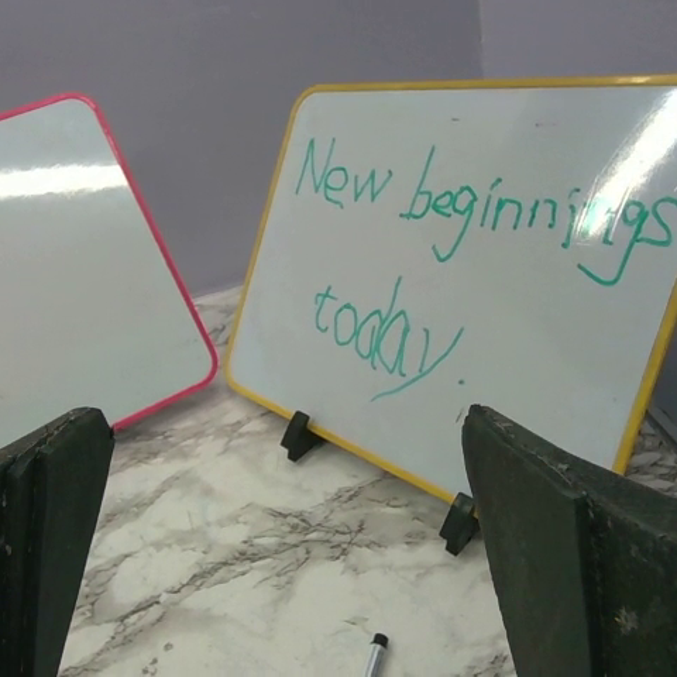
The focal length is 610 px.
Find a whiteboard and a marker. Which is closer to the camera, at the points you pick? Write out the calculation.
Whiteboard: pixel (487, 210), depth ≈ 40.8 cm
Marker: pixel (378, 645), depth ≈ 36.2 cm
Comparison: 36.2 < 40.8
Closer: marker
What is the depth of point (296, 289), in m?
0.519
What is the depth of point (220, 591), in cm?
41.9
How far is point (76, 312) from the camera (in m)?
0.541
